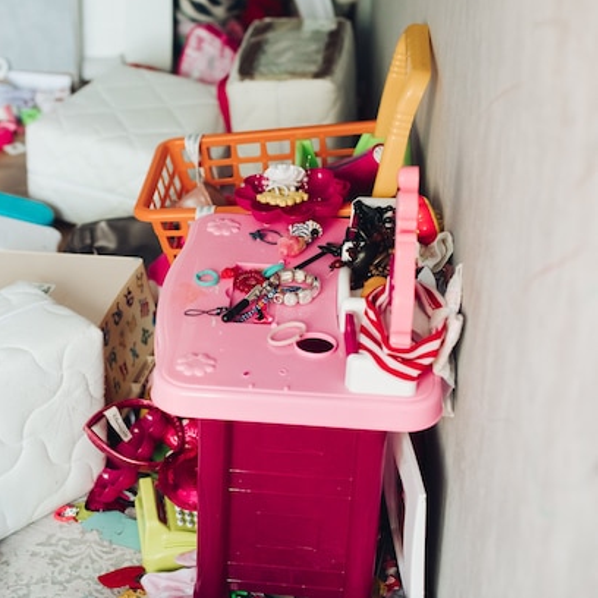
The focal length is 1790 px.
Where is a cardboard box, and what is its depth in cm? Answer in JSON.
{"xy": [82, 295], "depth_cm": 291.8}
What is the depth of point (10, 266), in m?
3.033
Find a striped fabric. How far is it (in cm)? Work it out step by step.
Position in the image: (402, 355)
Edge pixels: (392, 374), (416, 282)
Apparent size = √((416 - 392)² + (374 - 282)²) = 95 px
True size ≈ 12.0 cm
Depth = focal length · true size / apparent size = 1790 · 12.0 / 95 = 226.1 cm
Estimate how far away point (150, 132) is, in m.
3.566
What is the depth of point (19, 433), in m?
2.620
